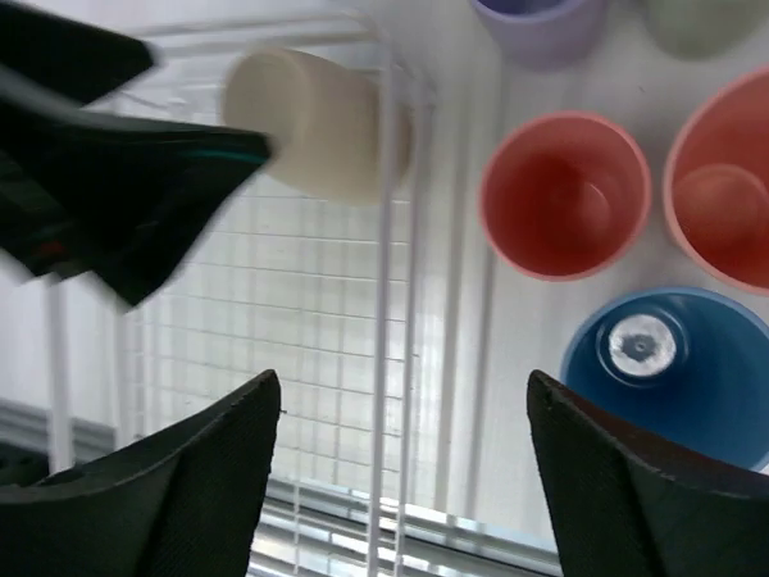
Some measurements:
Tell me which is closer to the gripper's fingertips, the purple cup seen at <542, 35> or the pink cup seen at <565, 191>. The purple cup
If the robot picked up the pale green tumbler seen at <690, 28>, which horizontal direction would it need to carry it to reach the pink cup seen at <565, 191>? Left
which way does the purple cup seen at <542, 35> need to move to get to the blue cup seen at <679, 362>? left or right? Right
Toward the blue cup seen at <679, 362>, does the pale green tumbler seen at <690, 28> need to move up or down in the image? Down
